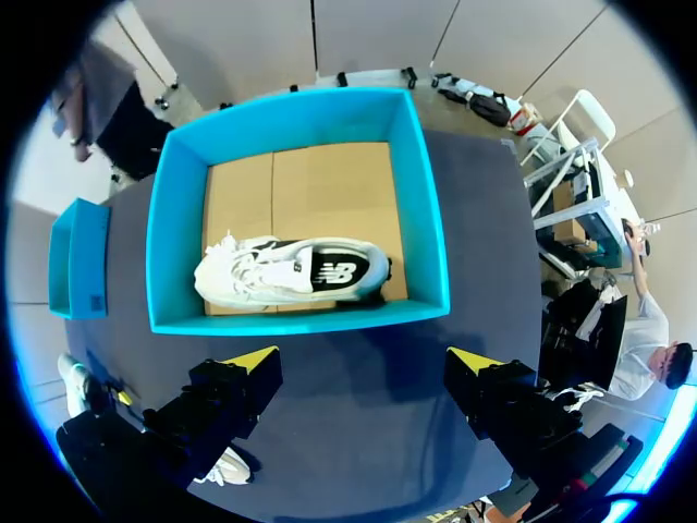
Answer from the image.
[INFO] distance from camera to the point at (x=521, y=143): 1334 millimetres.
[INFO] closest between the point at (x=298, y=201) and the boxed shoe located at (x=289, y=274): The boxed shoe located at (x=289, y=274).
[INFO] the point at (x=448, y=95)-the point at (x=326, y=116) closer to camera: The point at (x=326, y=116).
[INFO] range to the point at (x=430, y=113): 1267 millimetres.
[INFO] the point at (x=239, y=189) distance to camera: 351 millimetres.
[INFO] sensor-to-point at (x=264, y=338) distance: 342 millimetres.
[INFO] direct distance the boxed shoe located at (x=289, y=274)–the point at (x=430, y=113): 1568 millimetres.
